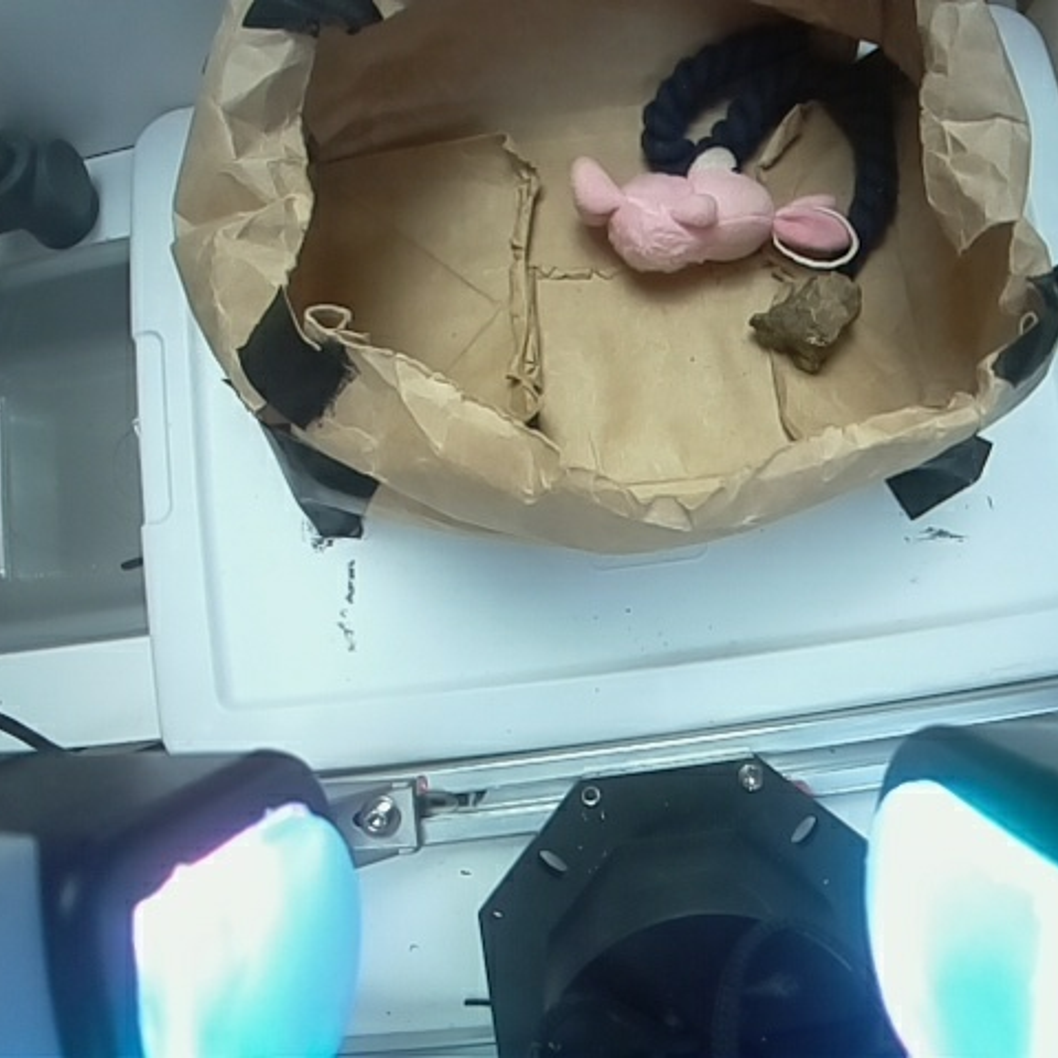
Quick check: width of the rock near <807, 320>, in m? It measures about 0.026 m.
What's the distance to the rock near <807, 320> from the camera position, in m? Close to 0.266 m.
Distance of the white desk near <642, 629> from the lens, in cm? Roughly 28.4 cm from the viewpoint.
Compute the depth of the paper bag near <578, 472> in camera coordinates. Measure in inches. It's roughly 6.2 in from the lens.
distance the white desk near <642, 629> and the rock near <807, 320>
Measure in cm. Around 13.2 cm.
